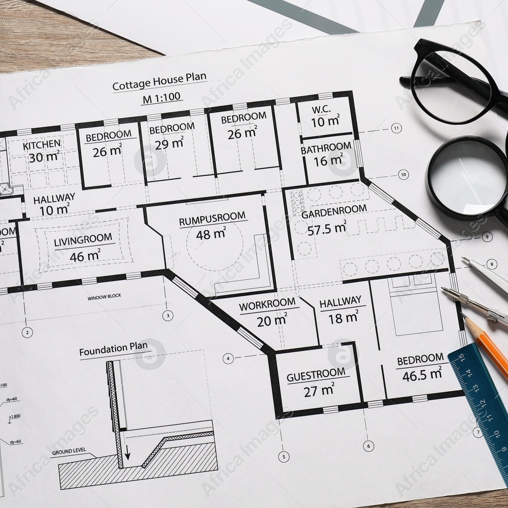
Input: How much distance separates the camera from the eyeglass lens at pixel (451, 86) (cm)? Leave out the unit.
Output: 38.2
Input: How far apart, point to point, are the eyeglass lens at pixel (451, 86) and the magnifying glass at pixel (479, 190) (cm)? Leave out the unit.
Output: 6.7
Input: I'd like the distance from the camera to the magnifying glass. Give it in cm. Leave out the unit.
Output: 37.1
Input: How far away from the viewer does the spot at (82, 275) sit (cm)? Leave out the unit.
Output: 37.5
Input: From the viewpoint of this shot, is the spot at (352, 313) under 20 centimetres away? (yes/no)
Output: No.
Input: Distance of the spot at (139, 9) from camera < 23 centimetres? (yes/no)
Output: No.
Input: What's the camera's distance to the spot at (266, 375) (cm)? Leave out the unit.
Output: 37.1
